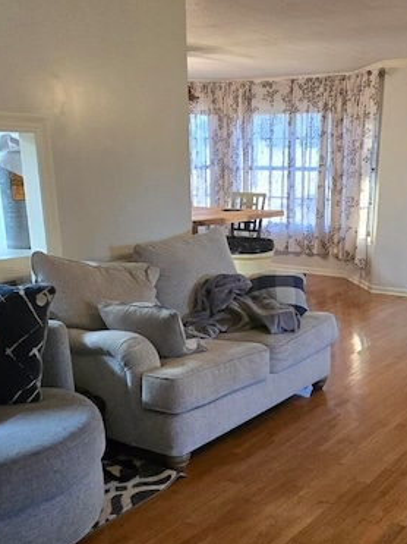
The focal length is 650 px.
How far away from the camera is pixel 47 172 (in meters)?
3.63

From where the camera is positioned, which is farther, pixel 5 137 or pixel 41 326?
pixel 5 137

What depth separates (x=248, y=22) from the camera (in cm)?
524

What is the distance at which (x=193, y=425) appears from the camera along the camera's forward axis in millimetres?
2953

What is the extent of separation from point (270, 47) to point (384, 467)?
4437 millimetres

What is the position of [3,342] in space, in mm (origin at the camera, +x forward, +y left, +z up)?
(2549, 757, -283)

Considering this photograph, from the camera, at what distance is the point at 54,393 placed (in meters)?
2.65

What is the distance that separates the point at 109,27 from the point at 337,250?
4868 mm

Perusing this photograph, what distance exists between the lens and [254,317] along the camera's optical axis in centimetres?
372

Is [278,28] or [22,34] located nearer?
[22,34]

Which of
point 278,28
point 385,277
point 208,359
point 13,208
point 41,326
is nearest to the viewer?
point 41,326

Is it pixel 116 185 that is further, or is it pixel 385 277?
pixel 385 277

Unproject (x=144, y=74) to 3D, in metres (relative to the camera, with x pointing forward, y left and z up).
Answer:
(4.20, 0.33, 1.13)

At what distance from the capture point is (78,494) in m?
2.26

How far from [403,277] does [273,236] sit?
2151 millimetres

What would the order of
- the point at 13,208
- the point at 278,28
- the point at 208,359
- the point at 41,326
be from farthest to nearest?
the point at 278,28
the point at 13,208
the point at 208,359
the point at 41,326

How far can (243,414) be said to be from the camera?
129 inches

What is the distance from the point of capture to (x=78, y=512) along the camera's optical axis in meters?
2.26

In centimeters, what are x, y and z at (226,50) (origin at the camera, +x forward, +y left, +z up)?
(650, -24, 197)

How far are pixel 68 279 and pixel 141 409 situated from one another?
79 centimetres

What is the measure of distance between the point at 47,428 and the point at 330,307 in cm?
461

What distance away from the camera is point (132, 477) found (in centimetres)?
288

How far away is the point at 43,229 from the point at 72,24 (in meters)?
1.05
